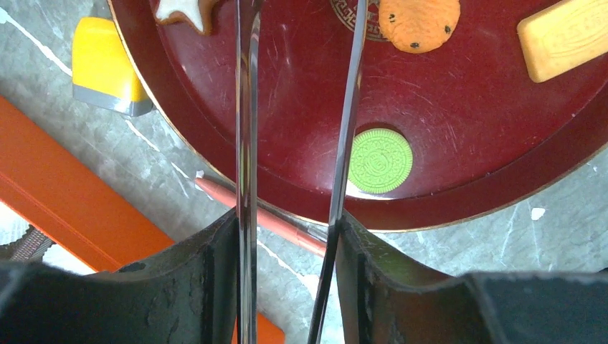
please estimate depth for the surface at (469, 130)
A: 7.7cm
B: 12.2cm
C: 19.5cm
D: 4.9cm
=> C: 19.5cm
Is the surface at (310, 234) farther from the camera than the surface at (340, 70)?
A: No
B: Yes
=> B: Yes
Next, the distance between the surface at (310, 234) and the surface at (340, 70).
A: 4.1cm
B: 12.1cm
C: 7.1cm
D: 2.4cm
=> B: 12.1cm
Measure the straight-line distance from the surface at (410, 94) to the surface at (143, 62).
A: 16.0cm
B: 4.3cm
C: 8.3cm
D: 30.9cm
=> A: 16.0cm
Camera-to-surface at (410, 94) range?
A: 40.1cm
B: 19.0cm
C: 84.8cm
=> B: 19.0cm
